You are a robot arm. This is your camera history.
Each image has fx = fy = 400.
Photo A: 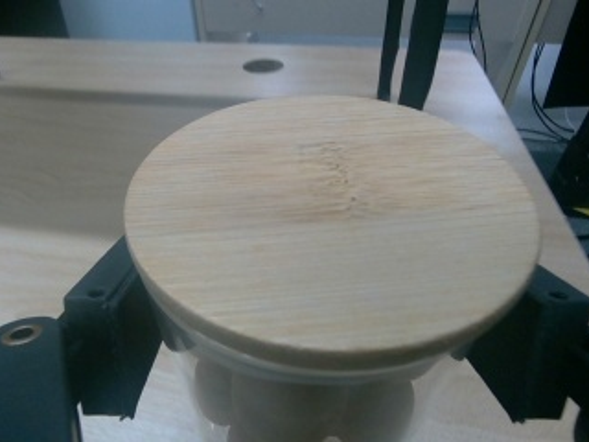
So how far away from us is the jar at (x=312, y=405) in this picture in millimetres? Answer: Around 62 millimetres.
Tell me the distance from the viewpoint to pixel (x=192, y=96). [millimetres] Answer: Around 421 millimetres.
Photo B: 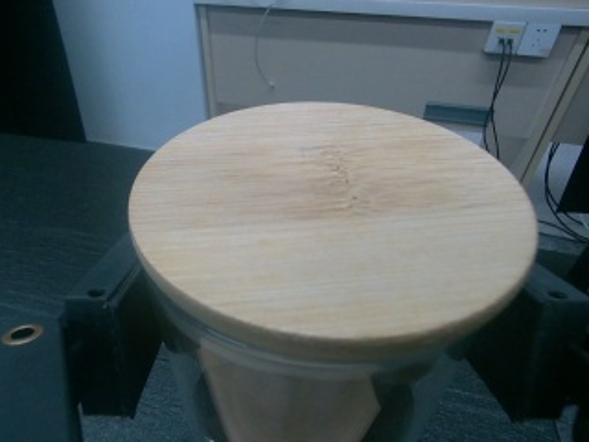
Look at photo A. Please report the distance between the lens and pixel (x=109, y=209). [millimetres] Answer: Around 275 millimetres.
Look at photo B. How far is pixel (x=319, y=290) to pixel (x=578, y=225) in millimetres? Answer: Around 1783 millimetres.
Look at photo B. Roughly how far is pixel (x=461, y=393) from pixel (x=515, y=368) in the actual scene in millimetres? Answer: Around 92 millimetres.
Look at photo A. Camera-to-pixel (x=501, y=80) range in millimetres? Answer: Around 1541 millimetres.
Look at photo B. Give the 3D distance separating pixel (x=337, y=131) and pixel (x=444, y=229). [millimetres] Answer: Around 36 millimetres.
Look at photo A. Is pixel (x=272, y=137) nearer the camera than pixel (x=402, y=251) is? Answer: No.
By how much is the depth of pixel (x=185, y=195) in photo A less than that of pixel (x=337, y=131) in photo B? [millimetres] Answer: 22 millimetres.
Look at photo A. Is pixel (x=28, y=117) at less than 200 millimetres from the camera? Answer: No.
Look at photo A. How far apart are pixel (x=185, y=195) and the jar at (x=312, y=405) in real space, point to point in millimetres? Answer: Around 41 millimetres.
